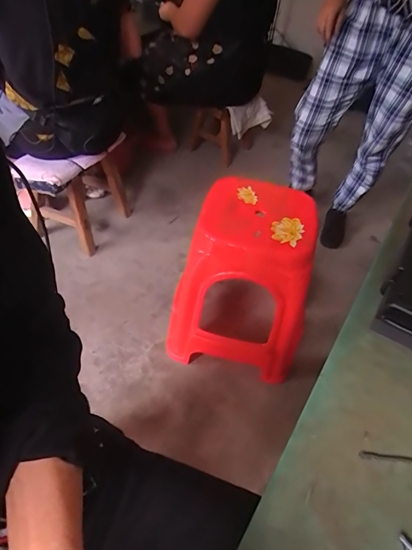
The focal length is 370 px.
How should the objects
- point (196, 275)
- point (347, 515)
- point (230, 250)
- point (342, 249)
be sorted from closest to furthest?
point (347, 515)
point (230, 250)
point (196, 275)
point (342, 249)

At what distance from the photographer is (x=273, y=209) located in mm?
1007

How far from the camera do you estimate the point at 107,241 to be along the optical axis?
1587 mm

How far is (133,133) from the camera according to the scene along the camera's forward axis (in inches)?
78.38

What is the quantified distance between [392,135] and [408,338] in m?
0.970

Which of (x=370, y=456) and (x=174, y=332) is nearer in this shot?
(x=370, y=456)

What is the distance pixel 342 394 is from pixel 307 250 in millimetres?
518

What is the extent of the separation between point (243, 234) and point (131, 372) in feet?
1.782

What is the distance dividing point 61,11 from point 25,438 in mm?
1130

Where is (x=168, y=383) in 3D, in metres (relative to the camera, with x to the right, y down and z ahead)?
(-0.111, 0.321, 1.115)

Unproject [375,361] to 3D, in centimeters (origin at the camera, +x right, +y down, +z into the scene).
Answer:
(23.7, 12.1, 52.7)

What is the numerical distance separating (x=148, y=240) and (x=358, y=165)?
2.878 feet

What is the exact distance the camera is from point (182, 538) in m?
0.431

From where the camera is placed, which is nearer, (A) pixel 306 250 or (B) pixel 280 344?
(A) pixel 306 250

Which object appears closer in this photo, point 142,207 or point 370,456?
point 370,456

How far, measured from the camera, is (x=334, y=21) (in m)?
1.479

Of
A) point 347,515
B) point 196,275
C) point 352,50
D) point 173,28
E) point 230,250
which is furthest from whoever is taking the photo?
point 173,28

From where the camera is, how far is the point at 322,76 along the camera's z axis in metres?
1.328

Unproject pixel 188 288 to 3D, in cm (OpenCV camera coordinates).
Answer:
(-5.0, 3.7, 106.1)

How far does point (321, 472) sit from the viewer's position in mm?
416

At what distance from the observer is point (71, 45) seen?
40.69 inches

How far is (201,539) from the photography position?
0.436 meters

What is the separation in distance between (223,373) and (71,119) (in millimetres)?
883
